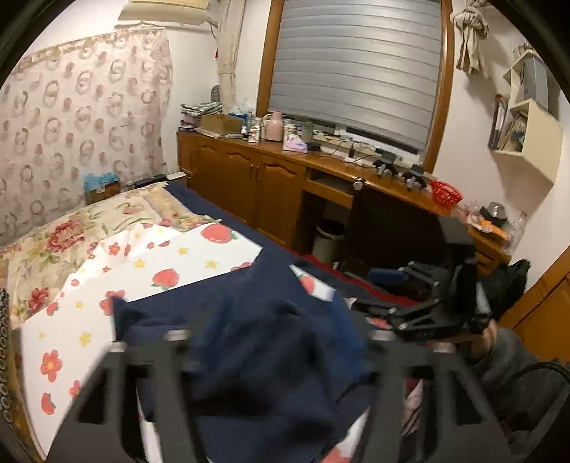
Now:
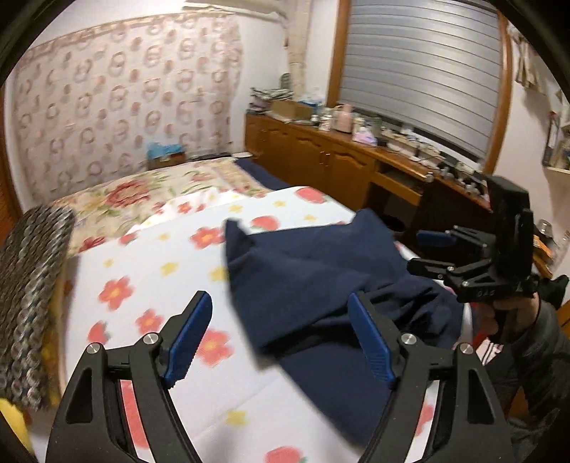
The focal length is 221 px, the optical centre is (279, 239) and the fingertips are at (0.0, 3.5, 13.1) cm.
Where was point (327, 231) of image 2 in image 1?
[224, 281]
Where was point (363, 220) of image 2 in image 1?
[263, 261]
